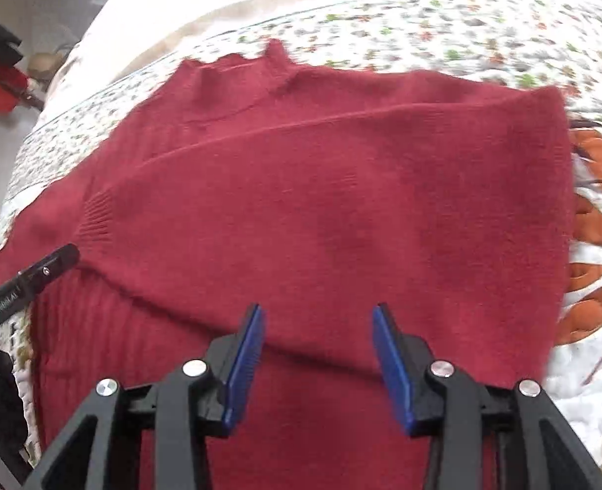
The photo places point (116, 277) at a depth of twenty-two centimetres.
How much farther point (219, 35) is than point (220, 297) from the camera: ten centimetres.
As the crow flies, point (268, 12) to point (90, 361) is forty centimetres.
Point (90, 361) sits twenty-one centimetres from the camera.
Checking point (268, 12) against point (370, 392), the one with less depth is point (370, 392).
